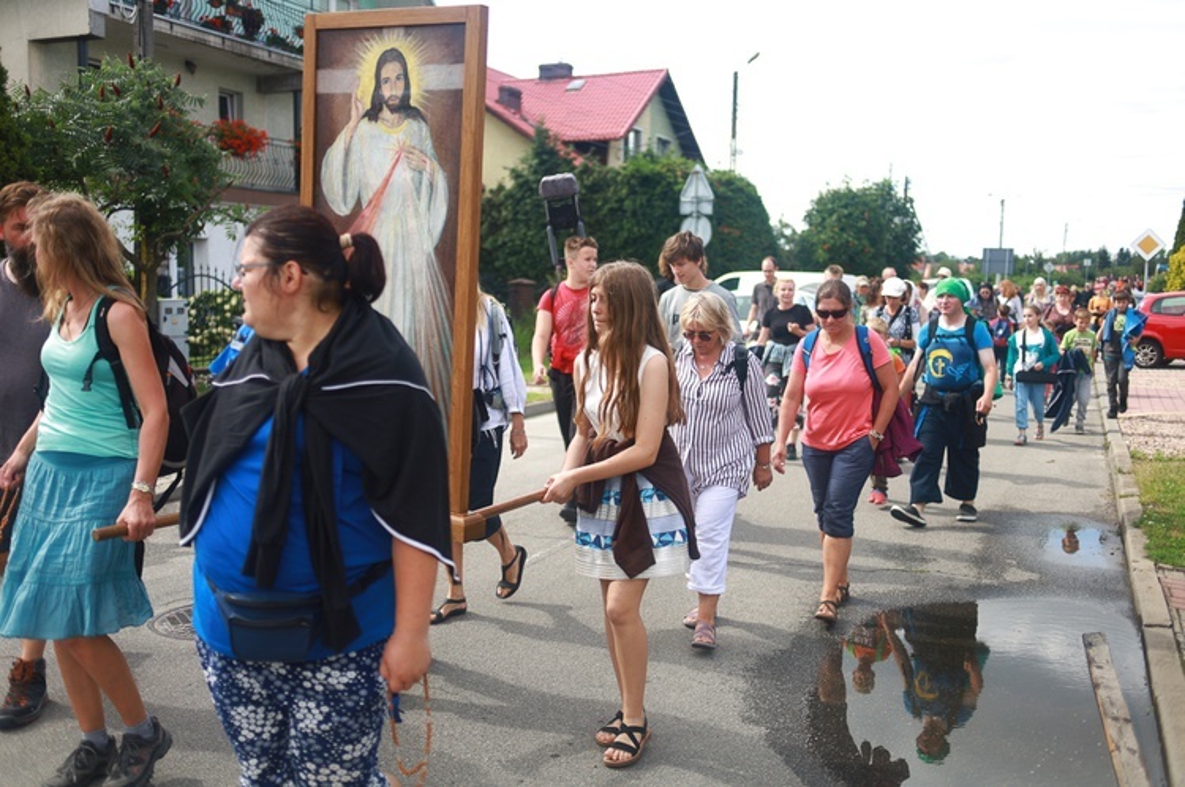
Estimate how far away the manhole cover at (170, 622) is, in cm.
554.7
